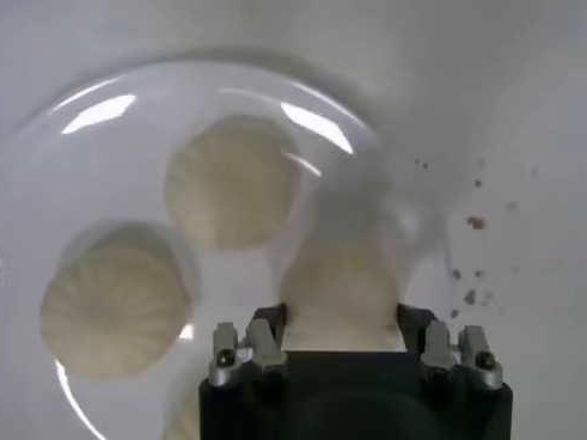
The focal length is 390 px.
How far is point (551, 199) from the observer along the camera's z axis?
0.956 ft

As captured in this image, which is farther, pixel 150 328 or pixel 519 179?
pixel 519 179

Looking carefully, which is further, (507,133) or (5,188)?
(507,133)

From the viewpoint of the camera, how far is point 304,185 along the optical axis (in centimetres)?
27.3

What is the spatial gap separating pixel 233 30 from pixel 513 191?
24.1cm

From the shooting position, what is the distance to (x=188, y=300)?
0.900ft

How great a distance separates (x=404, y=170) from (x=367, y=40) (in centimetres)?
10.0

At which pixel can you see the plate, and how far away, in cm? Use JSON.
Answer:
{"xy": [425, 281], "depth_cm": 27.7}

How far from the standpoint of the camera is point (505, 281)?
28.9cm

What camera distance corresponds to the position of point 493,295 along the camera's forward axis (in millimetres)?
288

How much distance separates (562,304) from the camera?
0.291 metres

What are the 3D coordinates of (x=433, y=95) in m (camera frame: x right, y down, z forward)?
(0.106, -0.094, 0.288)

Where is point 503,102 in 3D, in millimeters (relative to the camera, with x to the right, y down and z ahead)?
(163, -91, 291)

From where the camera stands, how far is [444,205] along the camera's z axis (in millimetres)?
287

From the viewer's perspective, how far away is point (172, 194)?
10.46 inches

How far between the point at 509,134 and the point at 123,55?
28.8 centimetres

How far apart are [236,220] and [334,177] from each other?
7.2cm
